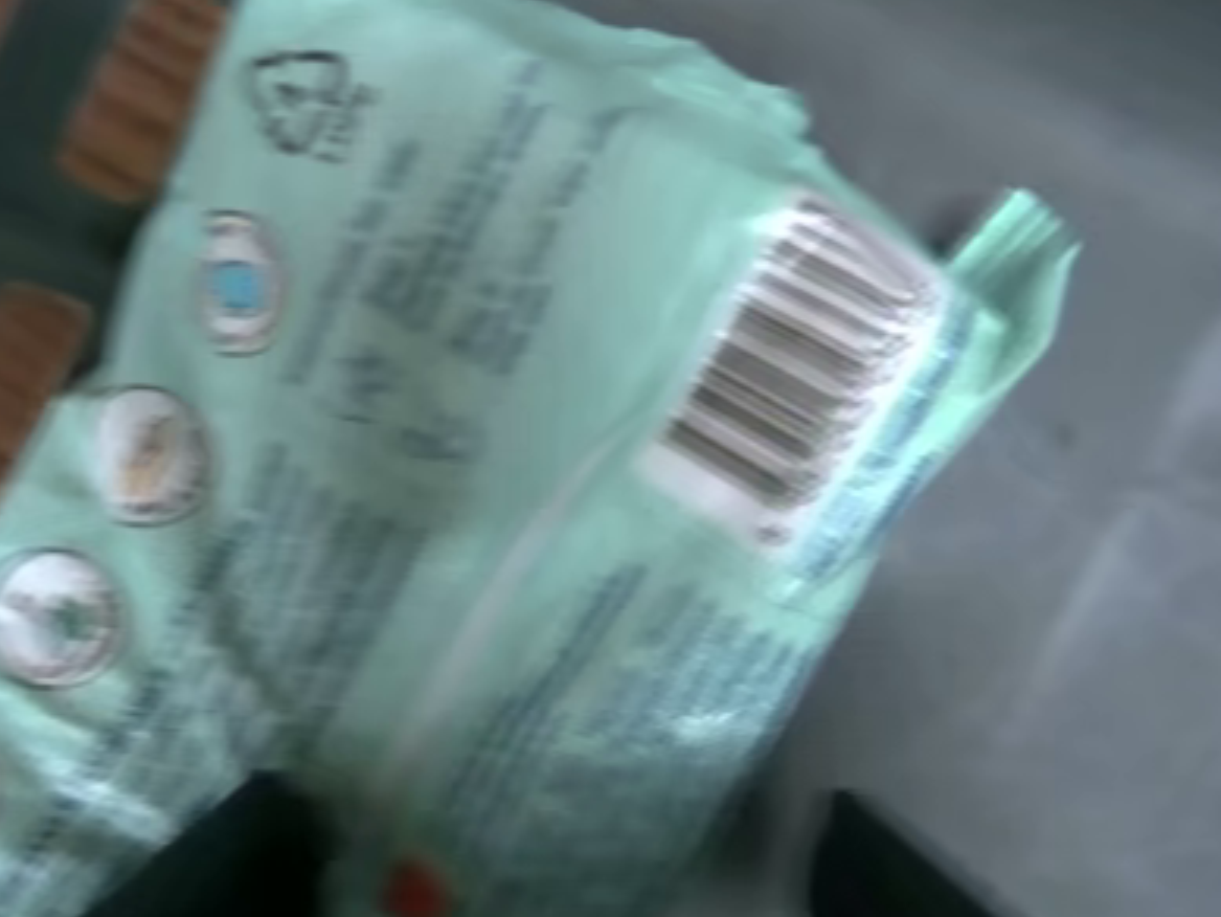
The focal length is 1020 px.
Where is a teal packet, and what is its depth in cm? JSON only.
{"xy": [422, 548], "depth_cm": 9.1}
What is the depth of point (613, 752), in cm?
8.6
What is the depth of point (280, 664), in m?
0.092
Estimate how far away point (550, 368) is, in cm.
9.1
